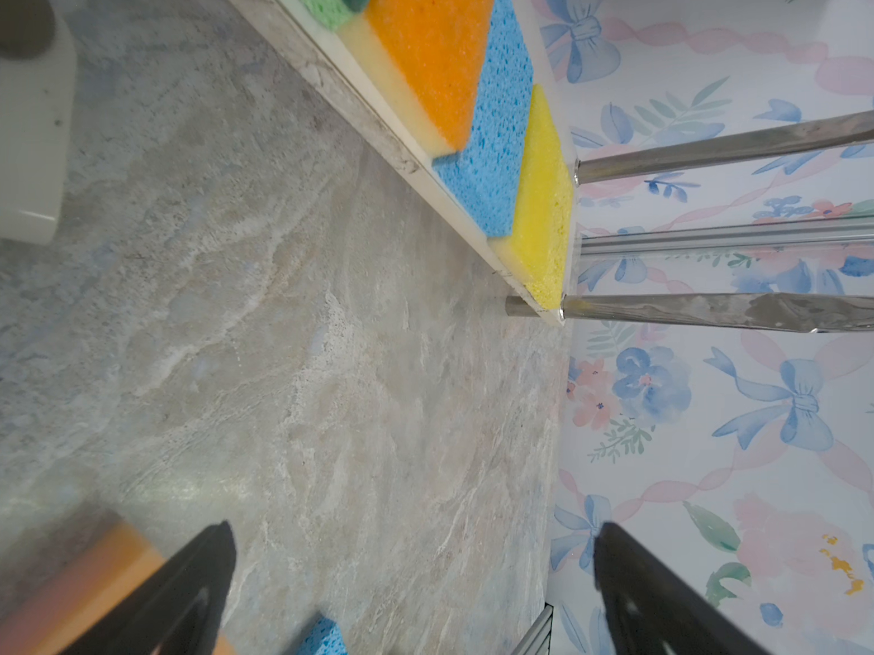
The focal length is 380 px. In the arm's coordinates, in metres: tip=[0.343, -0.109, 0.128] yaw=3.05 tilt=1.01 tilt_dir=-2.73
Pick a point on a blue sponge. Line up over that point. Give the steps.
Blue sponge: at (479, 172)
Where the gripper would land: (184, 448)
Gap right in the picture ≈ 0.114 m
Gap up in the picture ≈ 0.125 m
Picture right, in the arm's axes = (cos(yaw), sin(yaw)) = (cos(3.05), sin(3.05)) = (-0.996, 0.091)
Picture up, in the arm's axes = (-sin(yaw), cos(yaw)) = (-0.091, -0.996)
Move = gap right × picture right + gap up × picture up = 0.114 × (-0.996, 0.091) + 0.125 × (-0.091, -0.996) = (-0.125, -0.114) m
Target = tip + move = (0.343, -0.109) + (-0.125, -0.114) = (0.218, -0.223) m
Distance to move = √((-0.125)² + (-0.114)²) = 0.169 m
Lined up before moving (within 0.02 m)? 0.169 ≥ 0.02, so no
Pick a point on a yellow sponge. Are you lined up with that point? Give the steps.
Yellow sponge: at (531, 251)
Where the gripper would land: (184, 448)
Gap right in the picture ≈ 0.198 m
Gap up in the picture ≈ 0.095 m
Picture right, in the arm's axes = (cos(yaw), sin(yaw)) = (cos(3.05), sin(3.05)) = (-0.996, 0.091)
Picture up, in the arm's axes = (-sin(yaw), cos(yaw)) = (-0.091, -0.996)
Move = gap right × picture right + gap up × picture up = 0.198 × (-0.996, 0.091) + 0.095 × (-0.091, -0.996) = (-0.206, -0.077) m
Target = tip + move = (0.343, -0.109) + (-0.206, -0.077) = (0.137, -0.186) m
Distance to move = √((-0.206)² + (-0.077)²) = 0.220 m
Lined up (within 0.02 m)? 0.220 ≥ 0.02, so no
